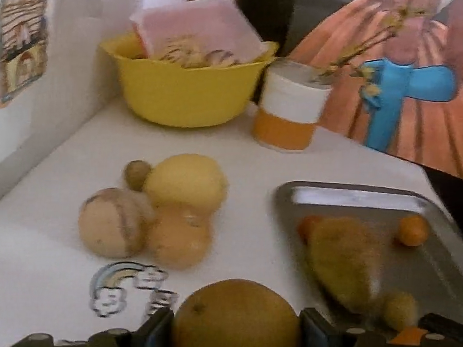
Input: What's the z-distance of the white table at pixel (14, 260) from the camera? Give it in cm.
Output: ~21.7 centimetres.
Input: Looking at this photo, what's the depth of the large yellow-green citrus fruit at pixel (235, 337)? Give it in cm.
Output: ~11.0 centimetres.
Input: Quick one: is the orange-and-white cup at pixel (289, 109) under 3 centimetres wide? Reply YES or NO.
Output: NO.
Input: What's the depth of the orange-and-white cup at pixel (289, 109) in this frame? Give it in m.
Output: ~0.407 metres.
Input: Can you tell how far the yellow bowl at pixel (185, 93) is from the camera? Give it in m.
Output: ~0.369 metres.
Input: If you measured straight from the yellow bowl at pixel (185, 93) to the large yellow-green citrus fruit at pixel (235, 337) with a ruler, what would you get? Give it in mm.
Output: ~319 millimetres.
